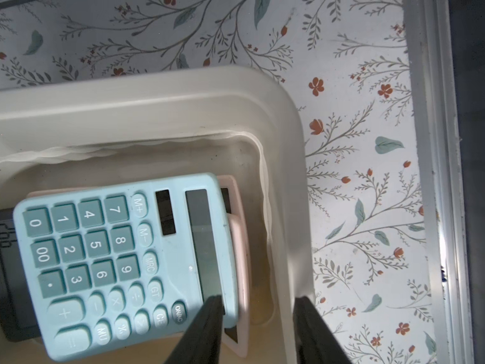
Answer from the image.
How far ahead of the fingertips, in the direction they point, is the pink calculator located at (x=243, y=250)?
7.0 cm
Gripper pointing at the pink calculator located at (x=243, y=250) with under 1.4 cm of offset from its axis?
no
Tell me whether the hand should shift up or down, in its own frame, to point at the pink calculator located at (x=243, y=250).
down
